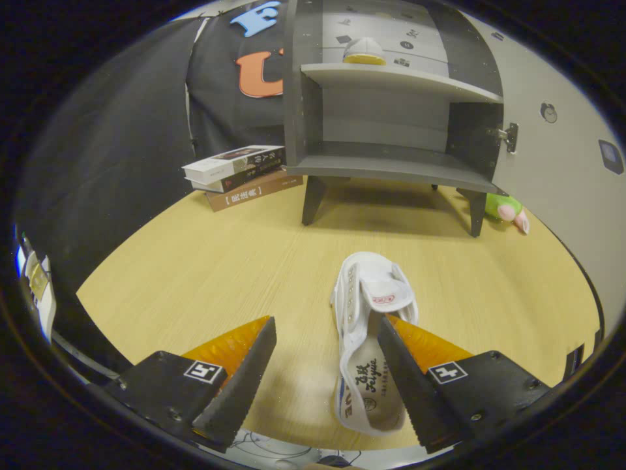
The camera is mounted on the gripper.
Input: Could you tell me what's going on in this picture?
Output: A fisheye view shows a two-jawed gripper over a white shoe, with a small dark cabinet on legs, a stack of books and a green and pink object behind it.
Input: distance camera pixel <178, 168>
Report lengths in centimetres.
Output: I'd estimate 75 cm.
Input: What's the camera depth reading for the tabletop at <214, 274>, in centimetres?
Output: 29 cm or so.
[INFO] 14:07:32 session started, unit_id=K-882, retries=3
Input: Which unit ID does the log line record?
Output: K-882
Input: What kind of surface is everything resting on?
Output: Things are resting on a light, wood-coloured tabletop.
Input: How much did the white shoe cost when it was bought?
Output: The photo can't tell me that.
